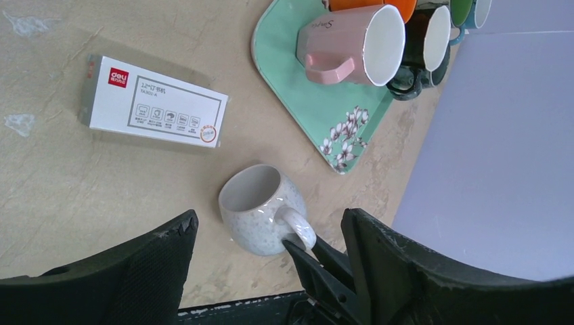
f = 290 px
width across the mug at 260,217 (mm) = 89
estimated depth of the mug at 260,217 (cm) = 30.3
